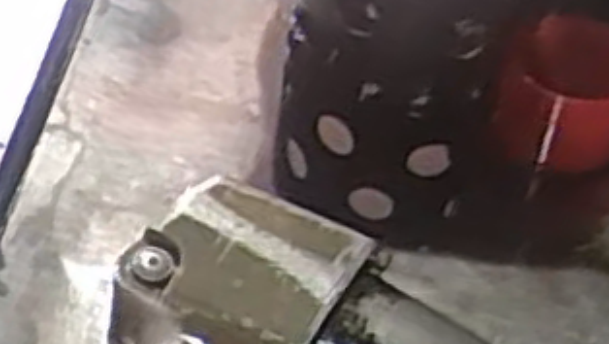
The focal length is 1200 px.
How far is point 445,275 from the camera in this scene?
1.810 feet

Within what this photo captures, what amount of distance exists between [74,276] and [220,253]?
0.100 metres

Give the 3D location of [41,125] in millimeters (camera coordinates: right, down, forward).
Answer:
(-125, -22, 565)

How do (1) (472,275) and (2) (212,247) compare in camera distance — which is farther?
(1) (472,275)

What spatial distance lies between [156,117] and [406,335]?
0.201m

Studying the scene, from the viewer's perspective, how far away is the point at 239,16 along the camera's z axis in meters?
0.661

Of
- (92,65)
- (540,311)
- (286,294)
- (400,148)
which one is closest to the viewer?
(286,294)

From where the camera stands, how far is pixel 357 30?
0.616 m

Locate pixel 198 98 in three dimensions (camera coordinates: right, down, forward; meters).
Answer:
(-0.054, -0.038, 0.613)

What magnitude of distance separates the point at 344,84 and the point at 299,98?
5.4 centimetres

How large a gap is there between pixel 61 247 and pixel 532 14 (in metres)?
0.267

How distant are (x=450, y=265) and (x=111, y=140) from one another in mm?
169

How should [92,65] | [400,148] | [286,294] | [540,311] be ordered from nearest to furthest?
1. [286,294]
2. [540,311]
3. [92,65]
4. [400,148]

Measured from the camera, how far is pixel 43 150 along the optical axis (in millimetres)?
550

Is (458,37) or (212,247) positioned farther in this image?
(458,37)

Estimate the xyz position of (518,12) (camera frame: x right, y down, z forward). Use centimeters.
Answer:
(10.9, -8.1, 61.8)

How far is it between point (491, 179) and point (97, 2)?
0.772ft

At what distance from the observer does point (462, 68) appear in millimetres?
625

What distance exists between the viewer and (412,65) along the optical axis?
2.046 feet

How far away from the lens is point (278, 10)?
666 mm

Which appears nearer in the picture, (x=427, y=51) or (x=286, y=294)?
(x=286, y=294)

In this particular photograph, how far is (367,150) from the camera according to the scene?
67.0 centimetres

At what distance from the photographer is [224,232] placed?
45.4 cm
